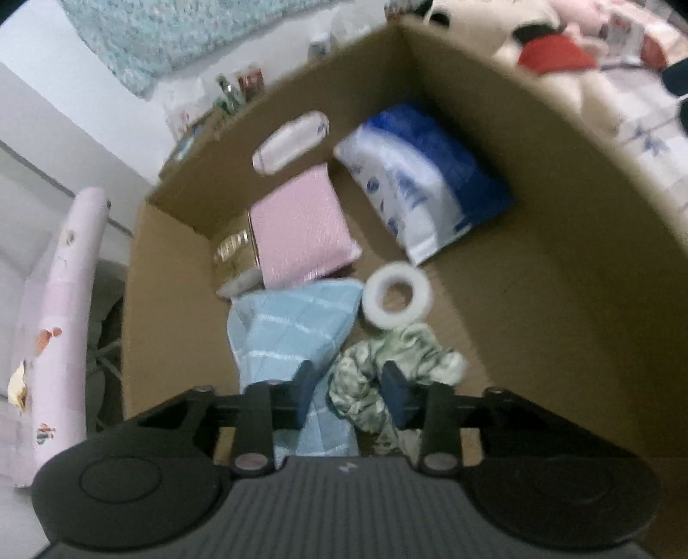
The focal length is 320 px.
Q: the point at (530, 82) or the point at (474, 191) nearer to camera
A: The point at (530, 82)
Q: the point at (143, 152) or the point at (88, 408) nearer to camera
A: The point at (88, 408)
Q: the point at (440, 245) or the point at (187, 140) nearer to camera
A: The point at (440, 245)
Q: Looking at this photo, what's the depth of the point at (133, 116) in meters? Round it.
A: 1.08 m
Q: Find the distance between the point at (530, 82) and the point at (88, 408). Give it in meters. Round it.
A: 1.49 m
